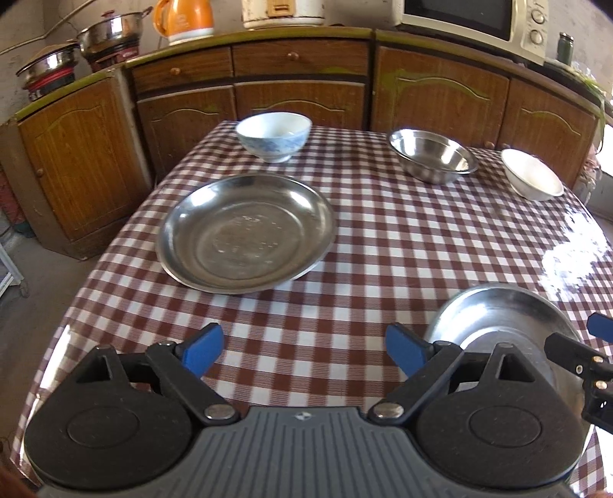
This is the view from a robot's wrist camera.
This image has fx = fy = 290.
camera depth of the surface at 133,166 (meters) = 0.876
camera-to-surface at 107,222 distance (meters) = 0.927
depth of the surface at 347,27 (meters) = 0.537
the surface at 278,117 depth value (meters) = 0.497
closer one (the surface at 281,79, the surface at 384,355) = surface at 384,355
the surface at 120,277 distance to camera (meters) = 0.292
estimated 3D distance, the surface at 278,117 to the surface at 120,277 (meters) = 0.397
